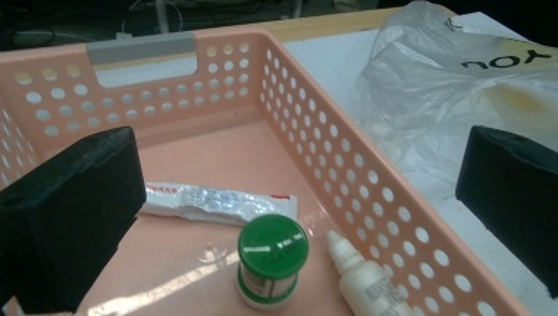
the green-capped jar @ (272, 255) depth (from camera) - 0.172 metres.
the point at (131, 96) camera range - 0.266 metres.
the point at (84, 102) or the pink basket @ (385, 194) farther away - The point at (84, 102).
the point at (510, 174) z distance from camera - 0.068 metres.
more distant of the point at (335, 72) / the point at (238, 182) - The point at (335, 72).
